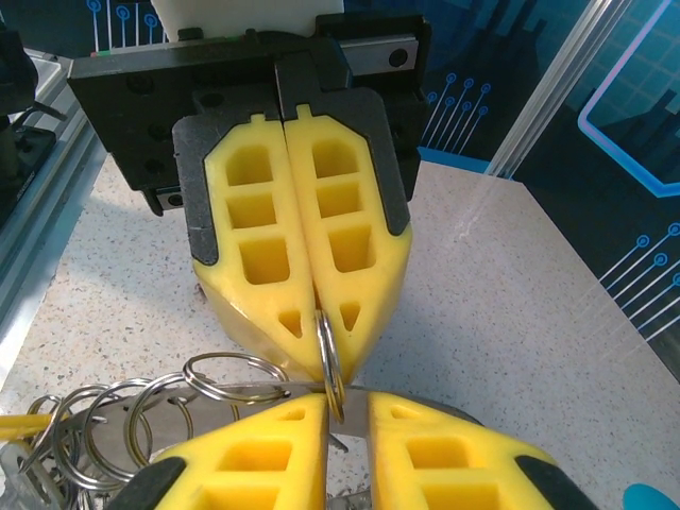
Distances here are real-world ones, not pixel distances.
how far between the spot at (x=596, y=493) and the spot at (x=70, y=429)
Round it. roughly 42 centimetres
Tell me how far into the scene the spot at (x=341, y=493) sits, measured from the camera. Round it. The spot at (x=341, y=493) sits about 30 centimetres away.
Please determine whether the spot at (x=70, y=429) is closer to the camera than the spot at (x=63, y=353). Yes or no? Yes
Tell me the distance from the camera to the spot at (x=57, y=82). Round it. Approximately 56 centimetres.
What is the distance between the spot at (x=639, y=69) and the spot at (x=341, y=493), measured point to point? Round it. About 72 centimetres apart.
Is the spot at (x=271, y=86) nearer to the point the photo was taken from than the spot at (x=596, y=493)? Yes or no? Yes
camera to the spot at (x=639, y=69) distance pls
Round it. About 63 centimetres.
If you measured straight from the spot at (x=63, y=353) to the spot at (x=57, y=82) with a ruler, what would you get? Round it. Straight line: 44 centimetres.
